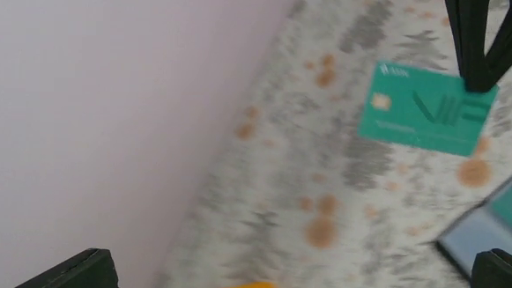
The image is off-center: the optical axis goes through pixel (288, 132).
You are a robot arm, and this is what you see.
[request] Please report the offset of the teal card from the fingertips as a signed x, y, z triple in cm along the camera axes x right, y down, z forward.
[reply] (8.9, -4.9, 16.1)
